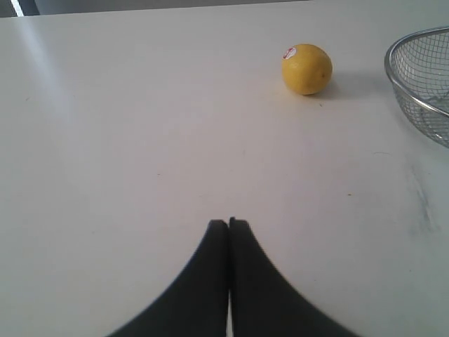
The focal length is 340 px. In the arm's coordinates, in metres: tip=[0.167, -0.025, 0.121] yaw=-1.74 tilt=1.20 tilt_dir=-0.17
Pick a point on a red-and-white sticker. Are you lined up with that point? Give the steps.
Red-and-white sticker: pixel (289, 53)
Where the gripper would land if lowered straight down: below the image
Offset right in the image: about 0.073 m
Offset up in the image: about 0.307 m
Image right, in the arm's axes = (cos(yaw), sin(yaw)) = (cos(-1.74), sin(-1.74)) = (-0.168, -0.986)
Image up, in the arm's axes = (-sin(yaw), cos(yaw)) = (0.986, -0.168)
Move = offset right * image right + offset up * image up = 0.073 * (-0.168, -0.986) + 0.307 * (0.986, -0.168) = (0.290, -0.124) m
New position = tip + move = (0.167, -0.025) + (0.290, -0.124) = (0.457, -0.149) m
Distance to move = sqrt(0.290^2 + (-0.124)^2) = 0.315 m
Lined up (within 0.02 m)? 0.315 >= 0.02, so no
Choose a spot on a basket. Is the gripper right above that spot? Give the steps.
Basket: pixel (414, 78)
Where the gripper would land if lowered straight down: below the image
Offset right in the image: about 0.216 m
Offset up in the image: about 0.286 m
Image right, in the arm's axes = (cos(yaw), sin(yaw)) = (cos(-1.74), sin(-1.74)) = (-0.168, -0.986)
Image up, in the arm's axes = (-sin(yaw), cos(yaw)) = (0.986, -0.168)
Move = offset right * image right + offset up * image up = 0.216 * (-0.168, -0.986) + 0.286 * (0.986, -0.168) = (0.246, -0.261) m
New position = tip + move = (0.167, -0.025) + (0.246, -0.261) = (0.413, -0.286) m
Distance to move = sqrt(0.246^2 + (-0.261)^2) = 0.359 m
Lined up (within 0.02 m)? 0.359 >= 0.02, so no
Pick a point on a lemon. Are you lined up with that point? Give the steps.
Lemon: pixel (306, 69)
Where the gripper would land if lowered straight down: below the image
Offset right in the image: about 0.089 m
Offset up in the image: about 0.279 m
Image right, in the arm's axes = (cos(yaw), sin(yaw)) = (cos(-1.74), sin(-1.74)) = (-0.168, -0.986)
Image up, in the arm's axes = (-sin(yaw), cos(yaw)) = (0.986, -0.168)
Move = offset right * image right + offset up * image up = 0.089 * (-0.168, -0.986) + 0.279 * (0.986, -0.168) = (0.260, -0.135) m
New position = tip + move = (0.167, -0.025) + (0.260, -0.135) = (0.427, -0.160) m
Distance to move = sqrt(0.260^2 + (-0.135)^2) = 0.293 m
Lined up (within 0.02 m)? 0.293 >= 0.02, so no
